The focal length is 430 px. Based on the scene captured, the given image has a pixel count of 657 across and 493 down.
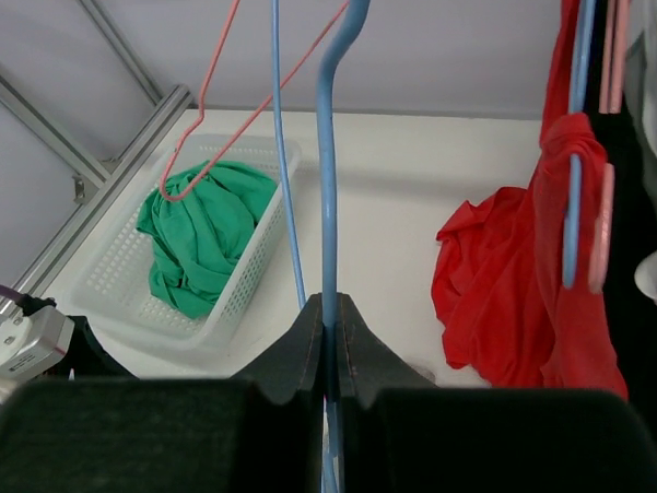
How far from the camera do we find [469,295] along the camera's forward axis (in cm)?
50.8

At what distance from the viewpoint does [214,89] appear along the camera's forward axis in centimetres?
95.8

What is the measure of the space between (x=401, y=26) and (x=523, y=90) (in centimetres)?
22.1

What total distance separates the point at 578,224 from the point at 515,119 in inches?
22.07

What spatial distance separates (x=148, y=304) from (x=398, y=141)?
1.631 feet

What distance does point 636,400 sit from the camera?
409mm

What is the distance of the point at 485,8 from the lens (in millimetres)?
606

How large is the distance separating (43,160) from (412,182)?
0.674 metres

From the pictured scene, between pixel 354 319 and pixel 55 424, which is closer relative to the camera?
pixel 55 424

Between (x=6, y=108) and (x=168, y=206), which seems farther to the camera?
(x=6, y=108)

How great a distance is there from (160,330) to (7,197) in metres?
0.399

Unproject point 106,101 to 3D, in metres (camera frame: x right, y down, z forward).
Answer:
(-0.483, -0.316, 0.932)

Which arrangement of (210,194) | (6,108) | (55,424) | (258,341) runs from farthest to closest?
(6,108), (210,194), (258,341), (55,424)

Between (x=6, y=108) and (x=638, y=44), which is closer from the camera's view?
(x=638, y=44)

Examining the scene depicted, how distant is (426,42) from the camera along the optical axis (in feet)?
2.234

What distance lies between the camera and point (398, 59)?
725 millimetres

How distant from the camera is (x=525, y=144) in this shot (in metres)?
0.663

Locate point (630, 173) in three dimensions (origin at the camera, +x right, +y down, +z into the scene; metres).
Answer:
(0.243, -0.059, 0.338)

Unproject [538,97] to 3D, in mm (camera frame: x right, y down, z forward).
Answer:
(340, -241, 686)

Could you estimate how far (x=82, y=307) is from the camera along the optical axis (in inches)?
22.99

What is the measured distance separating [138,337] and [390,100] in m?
0.592

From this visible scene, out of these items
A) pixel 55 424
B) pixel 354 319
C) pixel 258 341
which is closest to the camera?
pixel 55 424

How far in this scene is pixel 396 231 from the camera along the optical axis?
63.5 cm
